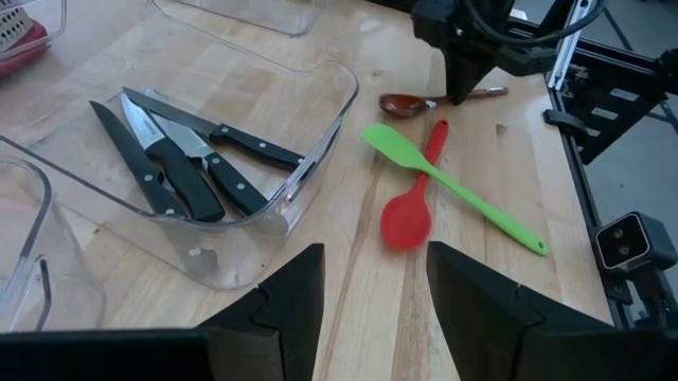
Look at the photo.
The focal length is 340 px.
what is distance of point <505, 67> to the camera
Roughly 34.1 centimetres.

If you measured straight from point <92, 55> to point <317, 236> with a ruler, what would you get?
Roughly 31.9 centimetres.

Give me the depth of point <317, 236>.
Roughly 27.4 centimetres.

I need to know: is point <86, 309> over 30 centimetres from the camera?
No.

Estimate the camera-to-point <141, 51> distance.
Roughly 38.3 centimetres.

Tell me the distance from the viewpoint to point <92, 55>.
Roughly 36.2 centimetres.

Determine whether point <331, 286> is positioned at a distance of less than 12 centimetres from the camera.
No.

